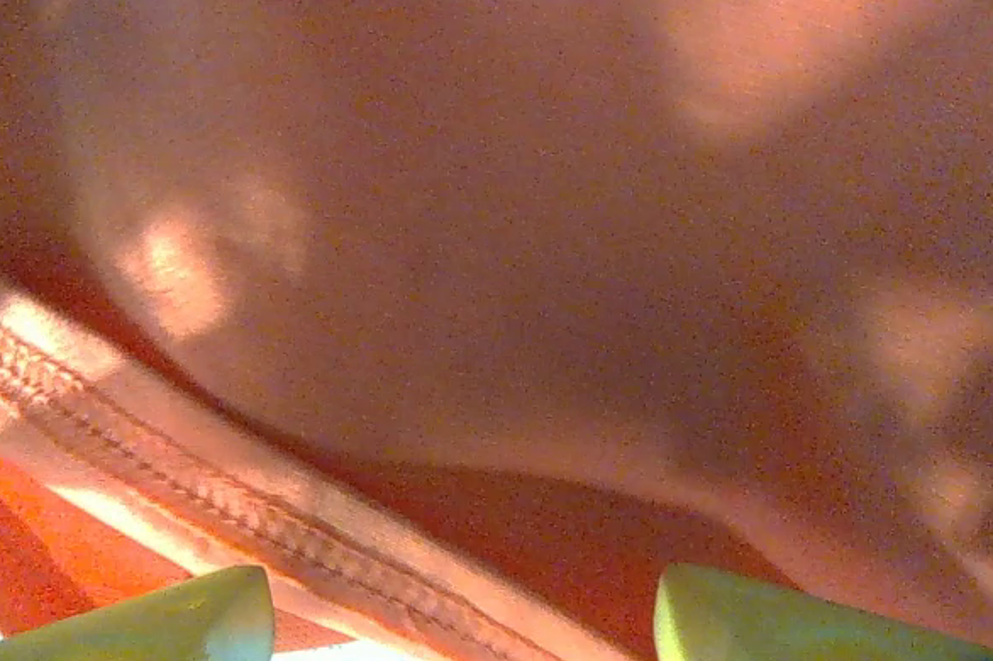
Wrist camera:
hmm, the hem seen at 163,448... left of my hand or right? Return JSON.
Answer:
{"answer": "left"}
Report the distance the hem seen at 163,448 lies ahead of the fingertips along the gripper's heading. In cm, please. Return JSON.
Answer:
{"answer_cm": 2.0}
